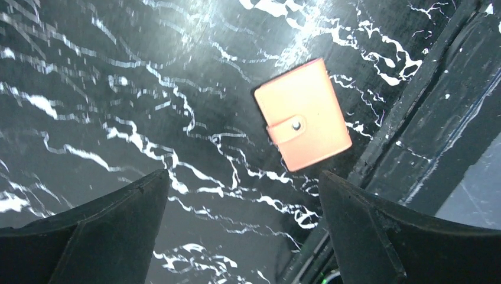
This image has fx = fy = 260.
- What is the remaining forward travel for the fingers to reach the card holder at column 296, row 100?
A) 22 centimetres
B) 4 centimetres
C) 13 centimetres
D) 7 centimetres
- C) 13 centimetres
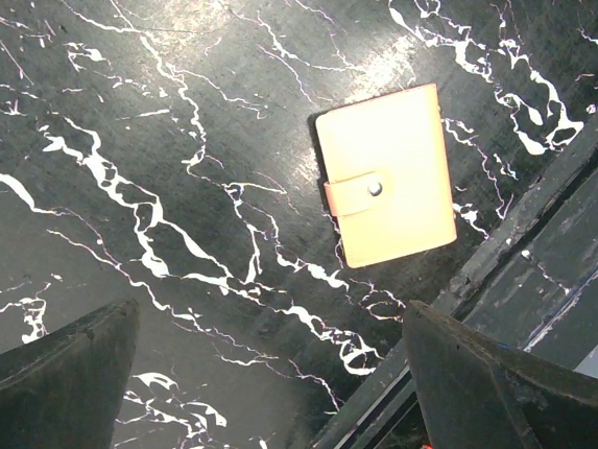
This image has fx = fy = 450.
- What is the remaining forward travel for the fingers to reach the card holder at column 382, row 145?
A) 23 centimetres
B) 15 centimetres
- B) 15 centimetres
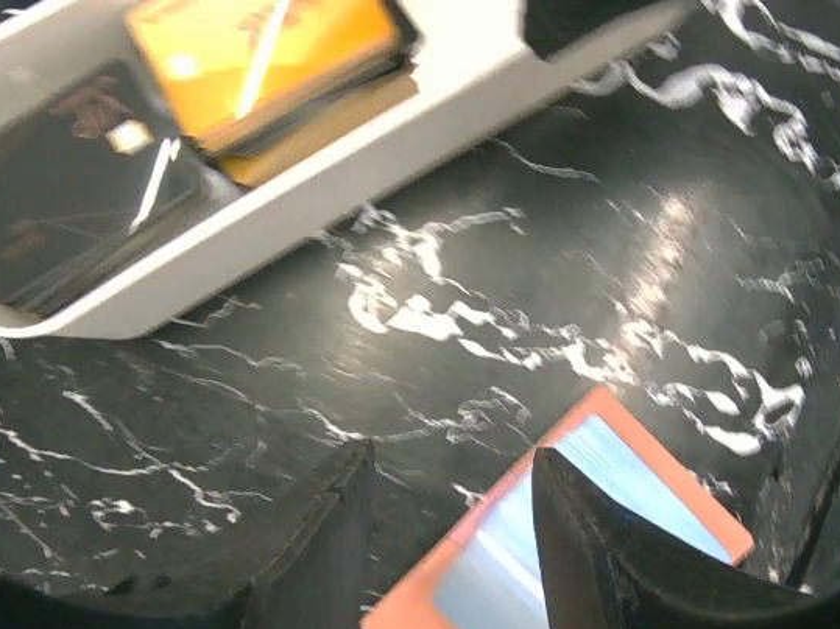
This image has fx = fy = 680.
- What is the remaining forward travel for the fingers to reach the white tray at column 487, row 81?
A) 16 centimetres
B) 9 centimetres
- A) 16 centimetres
